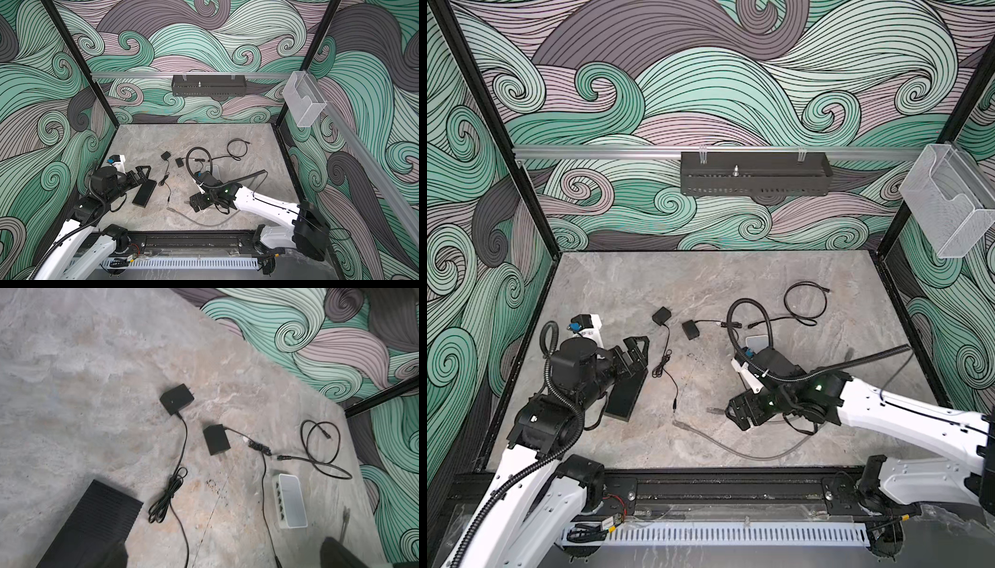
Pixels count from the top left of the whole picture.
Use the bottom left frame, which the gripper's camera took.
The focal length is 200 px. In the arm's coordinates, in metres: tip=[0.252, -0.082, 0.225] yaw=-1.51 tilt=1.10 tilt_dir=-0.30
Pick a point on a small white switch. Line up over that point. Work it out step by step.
Small white switch: pixel (289, 503)
Going straight down, the gripper lands at: (120, 552)
Error right in the picture ~ 0.311 m
Error up in the picture ~ 0.083 m
Picture right, in the arm's axes = (cos(yaw), sin(yaw)) = (cos(-1.51), sin(-1.51)) = (0.061, -0.998)
Picture up, in the arm's axes = (-sin(yaw), cos(yaw)) = (0.998, 0.061)
Move = error right * picture right + error up * picture up = 0.311 * (0.061, -0.998) + 0.083 * (0.998, 0.061) = (0.102, -0.305) m
Goal = tip + move = (0.252, -0.082) + (0.102, -0.305) = (0.354, -0.387) m
Length of the move = sqrt(0.102**2 + (-0.305)**2) = 0.322 m
Lined up already (within 0.02 m)? 0.322 >= 0.02, so no
